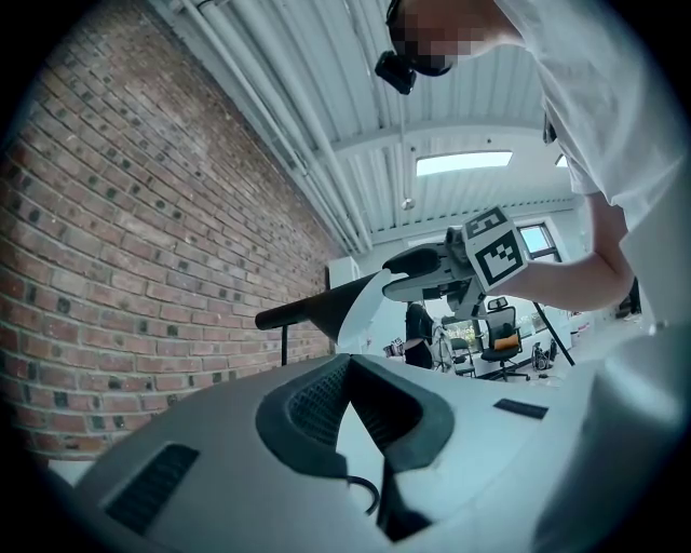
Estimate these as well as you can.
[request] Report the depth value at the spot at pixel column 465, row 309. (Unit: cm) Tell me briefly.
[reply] 20.6 centimeters or so.
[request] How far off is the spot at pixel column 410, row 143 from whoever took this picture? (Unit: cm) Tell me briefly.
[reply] The spot at pixel column 410, row 143 sits about 144.8 centimeters away.
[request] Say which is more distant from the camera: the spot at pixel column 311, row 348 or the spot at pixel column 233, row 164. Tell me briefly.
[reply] I think the spot at pixel column 311, row 348.
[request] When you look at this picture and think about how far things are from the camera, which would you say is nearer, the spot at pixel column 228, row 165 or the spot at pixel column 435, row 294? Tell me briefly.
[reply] The spot at pixel column 435, row 294.
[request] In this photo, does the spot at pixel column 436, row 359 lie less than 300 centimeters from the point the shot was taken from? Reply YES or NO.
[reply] YES
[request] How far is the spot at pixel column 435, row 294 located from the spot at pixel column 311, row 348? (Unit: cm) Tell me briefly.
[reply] Close to 120.7 centimeters.
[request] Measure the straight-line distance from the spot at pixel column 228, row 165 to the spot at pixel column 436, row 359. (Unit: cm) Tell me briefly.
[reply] Roughly 193.3 centimeters.
